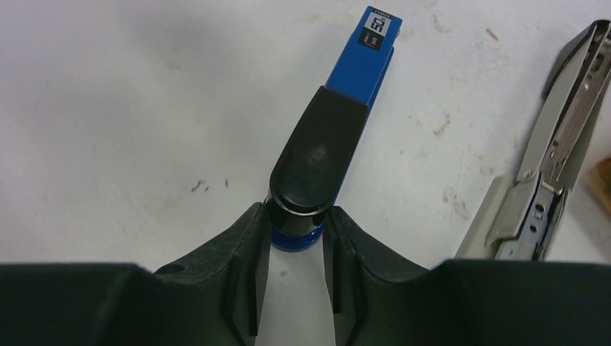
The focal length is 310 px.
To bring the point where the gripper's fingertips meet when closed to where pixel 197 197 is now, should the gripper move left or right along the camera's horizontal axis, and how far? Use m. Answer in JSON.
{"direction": "left", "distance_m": 0.057}

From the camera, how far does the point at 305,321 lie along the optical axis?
0.534 feet

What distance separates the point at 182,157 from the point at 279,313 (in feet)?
0.339

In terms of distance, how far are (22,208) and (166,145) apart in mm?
81

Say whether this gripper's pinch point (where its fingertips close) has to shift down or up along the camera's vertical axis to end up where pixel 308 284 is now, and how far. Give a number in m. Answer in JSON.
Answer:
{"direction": "down", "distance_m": 0.042}

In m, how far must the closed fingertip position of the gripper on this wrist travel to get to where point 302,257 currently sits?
0.037

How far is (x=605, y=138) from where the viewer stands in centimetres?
21.6

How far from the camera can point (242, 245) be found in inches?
3.70

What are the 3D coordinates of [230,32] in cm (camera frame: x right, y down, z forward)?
(-5.0, -9.7, 21.4)

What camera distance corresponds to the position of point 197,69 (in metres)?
0.203

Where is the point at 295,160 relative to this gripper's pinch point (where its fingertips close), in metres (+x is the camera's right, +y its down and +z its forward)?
(0.000, -0.023, -0.022)

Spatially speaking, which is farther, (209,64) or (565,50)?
(565,50)

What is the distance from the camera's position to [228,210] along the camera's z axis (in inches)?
6.95

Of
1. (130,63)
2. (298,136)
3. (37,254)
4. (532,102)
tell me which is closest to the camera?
(298,136)

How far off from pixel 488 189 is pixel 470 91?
7.1 cm

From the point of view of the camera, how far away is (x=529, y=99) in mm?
220

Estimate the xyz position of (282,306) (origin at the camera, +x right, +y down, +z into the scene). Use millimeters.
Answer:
(-11, 70, 164)

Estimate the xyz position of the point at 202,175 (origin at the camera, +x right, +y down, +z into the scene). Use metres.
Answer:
(-0.059, 0.002, 0.181)

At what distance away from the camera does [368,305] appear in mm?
66

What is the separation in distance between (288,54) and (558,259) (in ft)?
0.682

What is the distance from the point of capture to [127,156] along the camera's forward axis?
181mm

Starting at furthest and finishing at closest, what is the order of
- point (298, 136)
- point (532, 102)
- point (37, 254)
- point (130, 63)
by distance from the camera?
1. point (532, 102)
2. point (130, 63)
3. point (37, 254)
4. point (298, 136)

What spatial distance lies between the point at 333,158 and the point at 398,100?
4.06 inches

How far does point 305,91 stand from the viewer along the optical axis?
0.672 feet

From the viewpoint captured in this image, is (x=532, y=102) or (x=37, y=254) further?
(x=532, y=102)

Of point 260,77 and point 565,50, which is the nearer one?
point 260,77

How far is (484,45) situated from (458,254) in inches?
6.25
